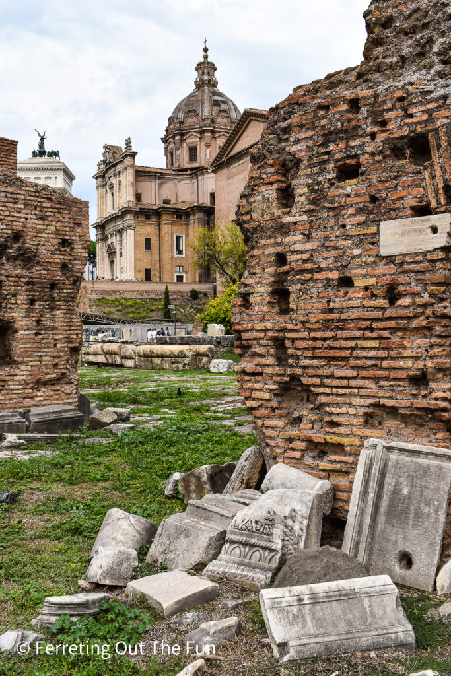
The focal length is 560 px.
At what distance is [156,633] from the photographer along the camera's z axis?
3125 millimetres

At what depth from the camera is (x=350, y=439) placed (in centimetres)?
446

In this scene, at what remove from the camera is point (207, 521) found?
4.23 metres

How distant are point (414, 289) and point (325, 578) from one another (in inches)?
85.1

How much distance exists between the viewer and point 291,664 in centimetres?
278

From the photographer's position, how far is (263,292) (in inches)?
203

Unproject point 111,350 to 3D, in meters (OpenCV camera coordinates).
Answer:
(-4.65, 0.50, 22.75)

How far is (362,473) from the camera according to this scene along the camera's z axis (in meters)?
3.94

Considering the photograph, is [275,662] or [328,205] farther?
[328,205]

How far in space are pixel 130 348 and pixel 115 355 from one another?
3.69ft

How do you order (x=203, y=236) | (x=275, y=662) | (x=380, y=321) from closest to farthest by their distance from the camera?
(x=275, y=662) → (x=380, y=321) → (x=203, y=236)

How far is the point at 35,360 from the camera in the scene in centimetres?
889

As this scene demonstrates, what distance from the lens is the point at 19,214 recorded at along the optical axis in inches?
341

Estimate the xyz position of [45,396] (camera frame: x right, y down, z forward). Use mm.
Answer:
(-2909, 943, 9023)

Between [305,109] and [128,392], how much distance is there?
962 centimetres

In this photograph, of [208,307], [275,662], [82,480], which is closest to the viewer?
[275,662]

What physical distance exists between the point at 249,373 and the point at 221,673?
2.82m

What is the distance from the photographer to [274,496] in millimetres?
3914

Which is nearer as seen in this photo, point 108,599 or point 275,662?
point 275,662

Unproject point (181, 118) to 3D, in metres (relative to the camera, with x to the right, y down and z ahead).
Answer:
(-4.82, -24.28, 61.84)

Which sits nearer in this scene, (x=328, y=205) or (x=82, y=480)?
(x=328, y=205)

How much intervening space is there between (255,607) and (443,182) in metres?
3.16

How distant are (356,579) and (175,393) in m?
10.5
